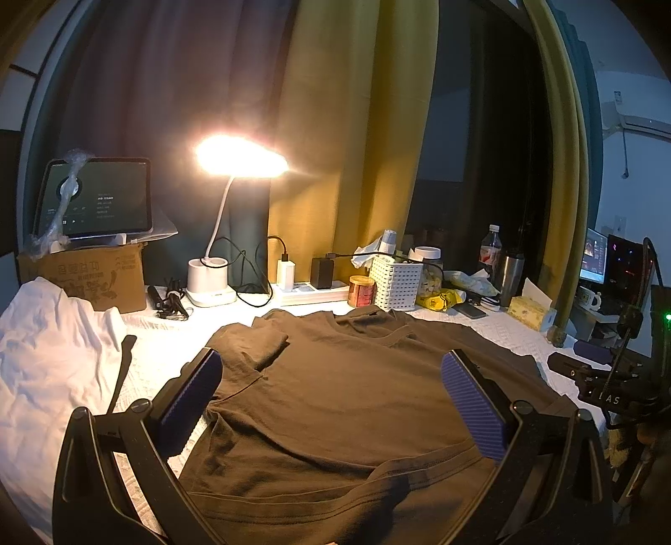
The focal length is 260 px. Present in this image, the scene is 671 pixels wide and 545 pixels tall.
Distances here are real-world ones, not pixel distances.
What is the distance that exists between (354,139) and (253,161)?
0.24 meters

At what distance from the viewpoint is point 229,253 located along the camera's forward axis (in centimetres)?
53.7

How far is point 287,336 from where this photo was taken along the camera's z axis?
395 mm

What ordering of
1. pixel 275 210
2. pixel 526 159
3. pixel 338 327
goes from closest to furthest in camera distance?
pixel 338 327 < pixel 275 210 < pixel 526 159

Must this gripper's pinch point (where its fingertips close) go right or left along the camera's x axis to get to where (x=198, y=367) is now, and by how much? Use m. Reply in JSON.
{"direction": "left", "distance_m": 0.051}

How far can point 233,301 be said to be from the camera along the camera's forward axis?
50.9 cm

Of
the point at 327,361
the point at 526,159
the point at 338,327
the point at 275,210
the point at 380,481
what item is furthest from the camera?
the point at 526,159

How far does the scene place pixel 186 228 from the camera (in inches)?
18.49

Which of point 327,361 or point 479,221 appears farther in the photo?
point 479,221

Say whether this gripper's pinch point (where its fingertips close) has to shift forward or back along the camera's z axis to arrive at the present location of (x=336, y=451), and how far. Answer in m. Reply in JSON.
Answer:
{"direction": "forward", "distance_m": 0.080}

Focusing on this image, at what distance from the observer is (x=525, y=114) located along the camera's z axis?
76.6cm

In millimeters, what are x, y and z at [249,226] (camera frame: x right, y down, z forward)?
(-184, -110, 532)

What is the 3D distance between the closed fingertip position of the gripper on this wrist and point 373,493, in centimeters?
14.5

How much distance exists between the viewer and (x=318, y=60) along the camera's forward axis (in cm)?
39.3

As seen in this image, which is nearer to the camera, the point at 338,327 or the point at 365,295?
the point at 338,327

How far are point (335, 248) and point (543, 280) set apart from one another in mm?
749

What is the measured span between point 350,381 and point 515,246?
1070 millimetres

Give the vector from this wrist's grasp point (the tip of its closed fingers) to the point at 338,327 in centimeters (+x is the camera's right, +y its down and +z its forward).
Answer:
(0.8, 5.7, 33.2)

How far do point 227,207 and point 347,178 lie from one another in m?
0.27

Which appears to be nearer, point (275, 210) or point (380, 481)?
point (380, 481)

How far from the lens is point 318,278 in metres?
0.58

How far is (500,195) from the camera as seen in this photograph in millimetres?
966

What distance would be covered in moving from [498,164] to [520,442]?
1.28 metres

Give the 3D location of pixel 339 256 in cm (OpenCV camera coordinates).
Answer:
(1.1, -4.6, 59.4)

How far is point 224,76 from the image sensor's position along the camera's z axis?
13.47 inches

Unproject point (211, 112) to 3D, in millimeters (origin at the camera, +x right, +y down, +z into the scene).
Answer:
(-232, -312, 373)

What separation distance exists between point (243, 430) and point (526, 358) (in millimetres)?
476
